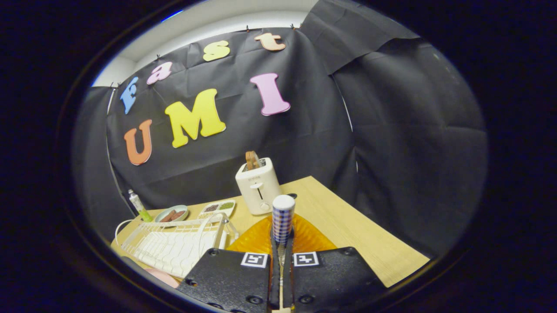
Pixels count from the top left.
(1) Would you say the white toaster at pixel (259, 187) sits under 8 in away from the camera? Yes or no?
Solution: No
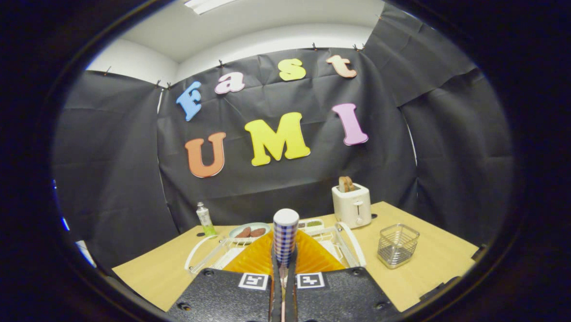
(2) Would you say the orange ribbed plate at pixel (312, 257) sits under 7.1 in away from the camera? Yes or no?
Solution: Yes
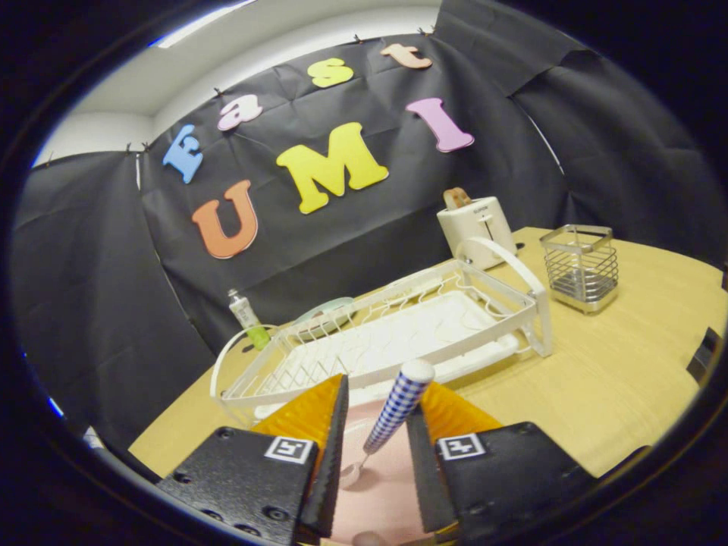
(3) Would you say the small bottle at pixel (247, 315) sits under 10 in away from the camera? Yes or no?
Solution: No
